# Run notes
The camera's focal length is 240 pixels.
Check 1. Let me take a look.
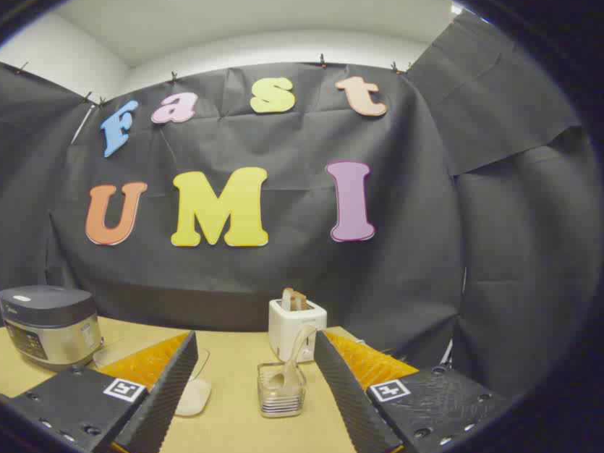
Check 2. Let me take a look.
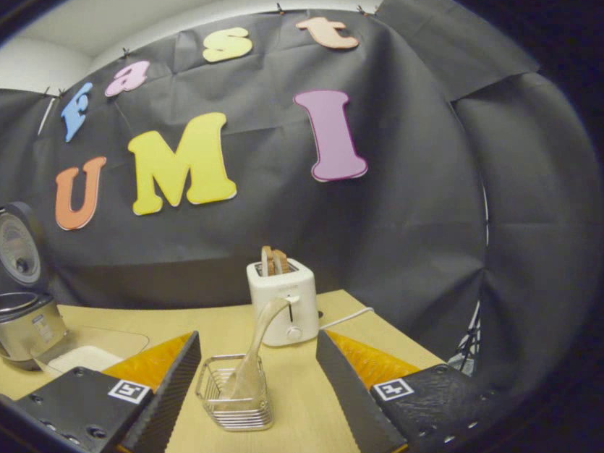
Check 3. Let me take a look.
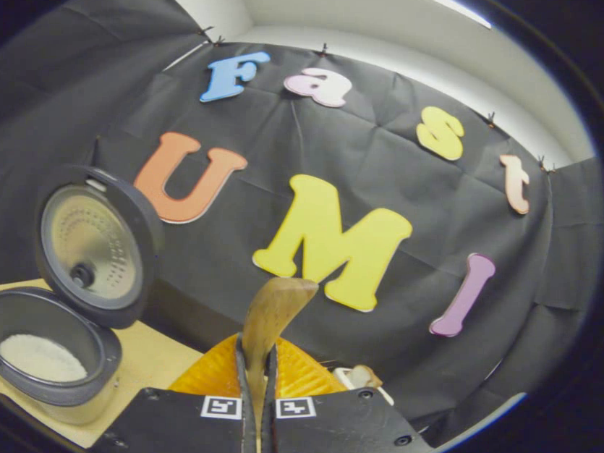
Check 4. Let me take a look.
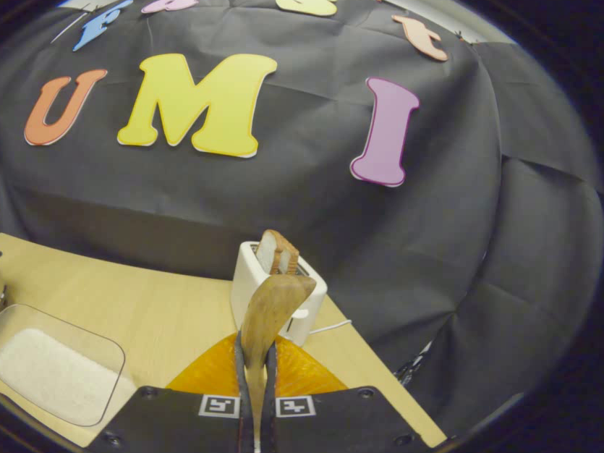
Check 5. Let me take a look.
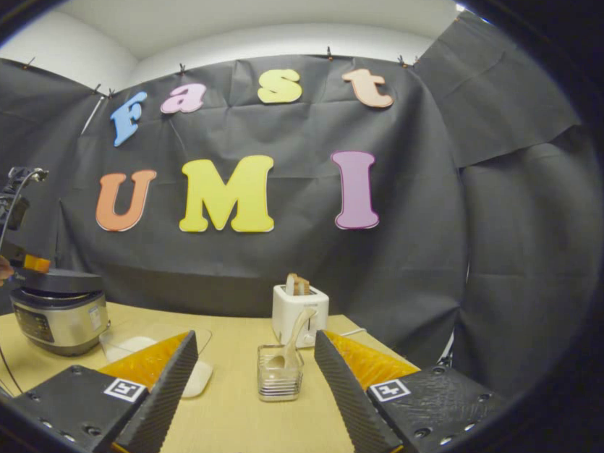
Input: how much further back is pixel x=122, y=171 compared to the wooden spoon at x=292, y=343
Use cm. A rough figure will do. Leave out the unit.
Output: 50
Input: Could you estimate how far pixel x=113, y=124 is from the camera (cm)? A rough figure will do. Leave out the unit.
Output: 92
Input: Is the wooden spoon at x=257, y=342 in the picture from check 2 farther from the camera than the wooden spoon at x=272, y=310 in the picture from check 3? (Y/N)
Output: Y.
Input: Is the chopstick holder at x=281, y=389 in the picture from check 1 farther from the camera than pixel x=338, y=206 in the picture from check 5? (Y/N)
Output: N.
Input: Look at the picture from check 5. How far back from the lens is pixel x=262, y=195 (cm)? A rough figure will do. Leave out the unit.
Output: 82
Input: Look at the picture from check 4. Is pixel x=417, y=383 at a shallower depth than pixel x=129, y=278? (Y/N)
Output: N.
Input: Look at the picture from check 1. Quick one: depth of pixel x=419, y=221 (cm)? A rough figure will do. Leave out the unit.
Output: 78
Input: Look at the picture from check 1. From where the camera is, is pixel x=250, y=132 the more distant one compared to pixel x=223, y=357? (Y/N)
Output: Y.
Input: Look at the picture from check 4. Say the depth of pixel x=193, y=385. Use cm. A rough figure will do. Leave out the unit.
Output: 7
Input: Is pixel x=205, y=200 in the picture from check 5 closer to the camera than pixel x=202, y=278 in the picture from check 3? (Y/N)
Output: N.
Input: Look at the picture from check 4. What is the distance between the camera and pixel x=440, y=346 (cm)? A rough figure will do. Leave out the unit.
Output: 60
